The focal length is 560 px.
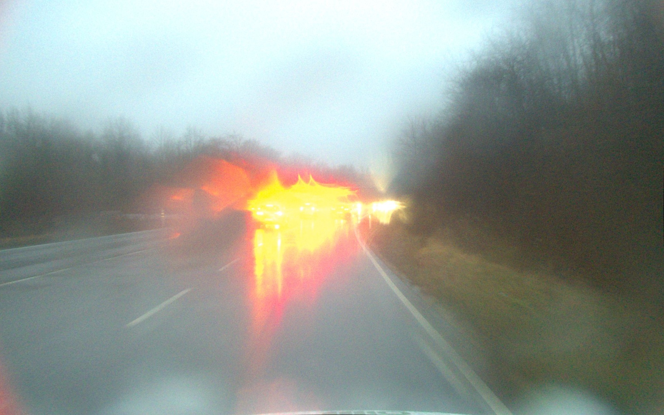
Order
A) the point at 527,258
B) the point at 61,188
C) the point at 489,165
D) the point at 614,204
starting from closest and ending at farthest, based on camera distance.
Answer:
the point at 614,204, the point at 527,258, the point at 489,165, the point at 61,188

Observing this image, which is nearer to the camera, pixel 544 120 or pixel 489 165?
pixel 544 120

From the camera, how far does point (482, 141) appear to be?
28.6 metres

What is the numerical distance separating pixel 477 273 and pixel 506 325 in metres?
6.00

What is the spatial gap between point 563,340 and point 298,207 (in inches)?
2082

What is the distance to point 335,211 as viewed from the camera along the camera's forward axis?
47.1 m

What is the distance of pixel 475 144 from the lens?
28.6 metres

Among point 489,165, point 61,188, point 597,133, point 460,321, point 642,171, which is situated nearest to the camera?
point 460,321

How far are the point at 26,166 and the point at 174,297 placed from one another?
33118 mm

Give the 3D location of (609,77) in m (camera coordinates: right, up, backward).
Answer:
(6.05, 2.66, -12.39)

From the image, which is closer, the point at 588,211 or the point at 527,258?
the point at 588,211

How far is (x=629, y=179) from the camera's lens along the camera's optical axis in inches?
477

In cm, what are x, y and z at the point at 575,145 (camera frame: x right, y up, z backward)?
(669, 157, -1571)

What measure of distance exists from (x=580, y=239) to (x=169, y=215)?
2695cm

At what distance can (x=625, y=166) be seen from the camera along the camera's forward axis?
12828 mm

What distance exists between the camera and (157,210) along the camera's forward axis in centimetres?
3502

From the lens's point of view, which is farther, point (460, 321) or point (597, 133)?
point (597, 133)

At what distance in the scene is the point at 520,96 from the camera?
72.2ft

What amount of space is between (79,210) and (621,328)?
3568 cm

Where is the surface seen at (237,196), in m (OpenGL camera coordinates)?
(-13.37, 0.95, -74.36)

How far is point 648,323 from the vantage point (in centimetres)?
885

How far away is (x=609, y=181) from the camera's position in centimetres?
1157

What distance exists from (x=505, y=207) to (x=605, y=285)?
324 inches
